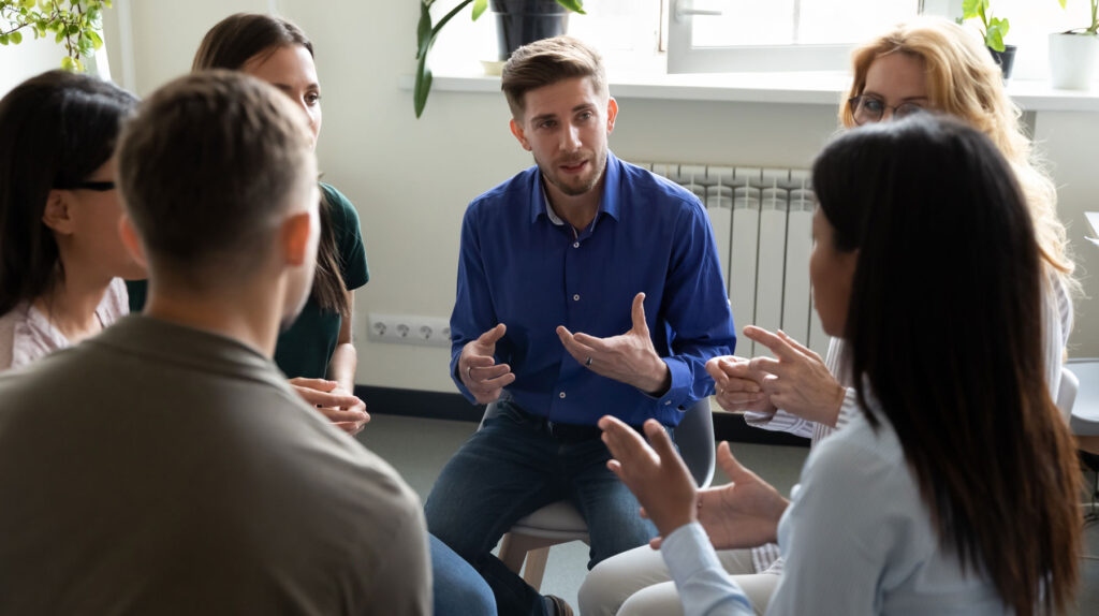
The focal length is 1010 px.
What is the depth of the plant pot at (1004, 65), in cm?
309.8
